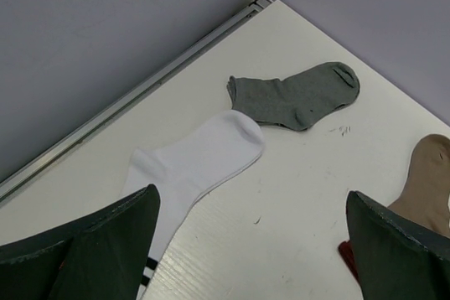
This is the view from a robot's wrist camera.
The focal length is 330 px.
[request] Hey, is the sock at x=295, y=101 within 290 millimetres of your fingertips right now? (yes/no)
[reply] No.
